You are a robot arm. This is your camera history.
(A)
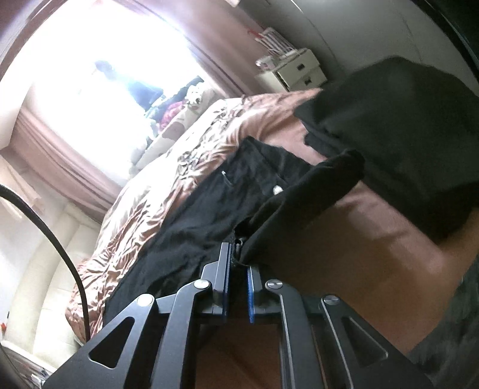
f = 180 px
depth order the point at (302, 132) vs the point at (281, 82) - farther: The point at (281, 82).
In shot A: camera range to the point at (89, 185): 1.20 m.
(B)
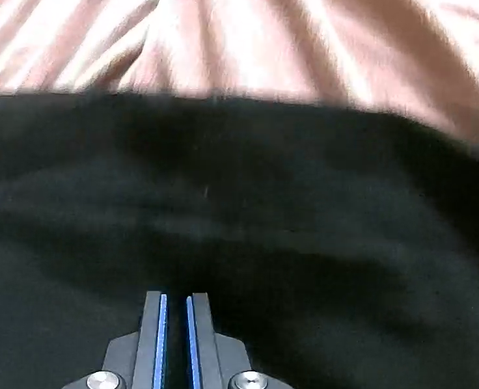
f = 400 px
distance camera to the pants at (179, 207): 0.13 m.
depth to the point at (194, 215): 0.13 m.
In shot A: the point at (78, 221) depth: 1.22 m.
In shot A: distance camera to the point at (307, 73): 1.19 m.
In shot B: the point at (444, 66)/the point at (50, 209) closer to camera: The point at (50, 209).
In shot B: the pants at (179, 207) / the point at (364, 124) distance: 0.07 m.
